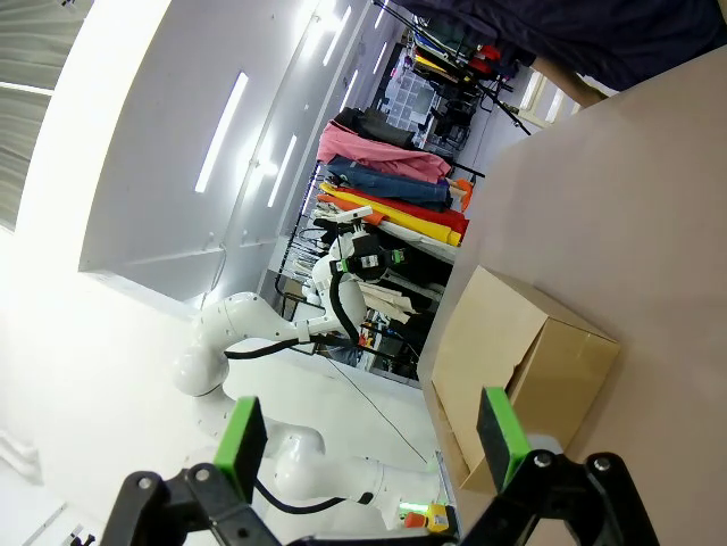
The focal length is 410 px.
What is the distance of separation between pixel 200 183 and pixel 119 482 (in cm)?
236.4

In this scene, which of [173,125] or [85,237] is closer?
[85,237]

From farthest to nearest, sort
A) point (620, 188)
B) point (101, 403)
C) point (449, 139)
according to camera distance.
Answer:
point (449, 139) → point (101, 403) → point (620, 188)

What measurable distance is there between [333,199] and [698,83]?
1805mm

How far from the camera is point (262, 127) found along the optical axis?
406.0 centimetres

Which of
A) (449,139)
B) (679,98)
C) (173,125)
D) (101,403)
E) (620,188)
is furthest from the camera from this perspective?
(449,139)

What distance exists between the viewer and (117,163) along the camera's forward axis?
197.1 centimetres

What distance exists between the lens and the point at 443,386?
1.667 feet

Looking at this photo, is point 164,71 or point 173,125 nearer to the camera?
point 164,71

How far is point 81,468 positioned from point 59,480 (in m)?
0.33

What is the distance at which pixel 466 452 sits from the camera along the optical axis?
1.203 feet

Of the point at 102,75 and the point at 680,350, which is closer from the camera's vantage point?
the point at 680,350

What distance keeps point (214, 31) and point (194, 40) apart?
0.788 feet

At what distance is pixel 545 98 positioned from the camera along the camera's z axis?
2.33m

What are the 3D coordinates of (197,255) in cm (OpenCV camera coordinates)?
(-155.1, -21.7, 360.4)

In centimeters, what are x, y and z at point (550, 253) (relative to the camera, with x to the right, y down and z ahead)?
(25.0, -3.5, 51.8)

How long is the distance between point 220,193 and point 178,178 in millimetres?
918

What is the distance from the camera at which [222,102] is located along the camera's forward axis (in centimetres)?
295.8

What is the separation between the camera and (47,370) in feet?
6.30

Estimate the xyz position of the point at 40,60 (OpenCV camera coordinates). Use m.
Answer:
(-2.270, -1.523, 1.935)

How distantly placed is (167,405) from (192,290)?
2.04m

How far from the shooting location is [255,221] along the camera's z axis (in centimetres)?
501.7

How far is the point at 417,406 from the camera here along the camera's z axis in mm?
1886
